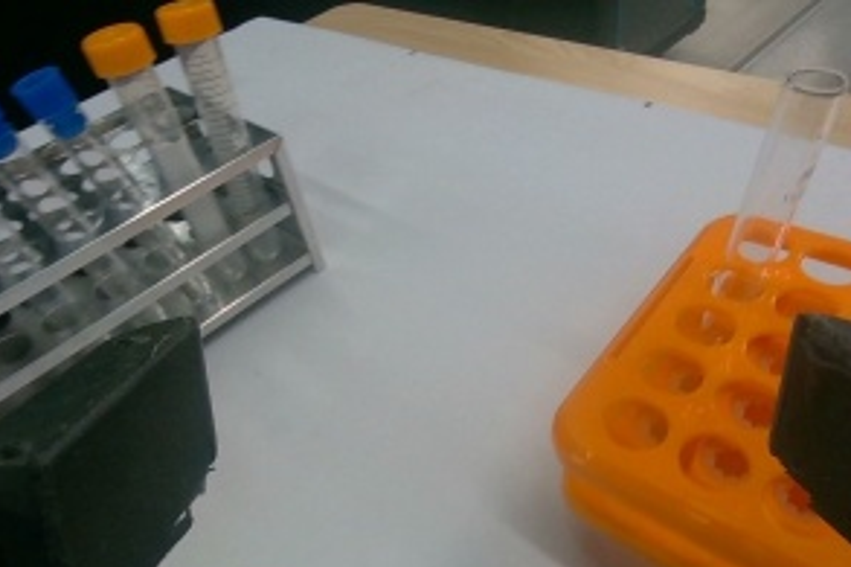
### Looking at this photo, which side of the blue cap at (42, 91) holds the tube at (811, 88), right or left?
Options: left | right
right

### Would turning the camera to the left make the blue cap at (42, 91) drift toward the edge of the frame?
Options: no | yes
no

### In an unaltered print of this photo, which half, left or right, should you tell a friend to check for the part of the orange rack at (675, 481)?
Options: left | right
right

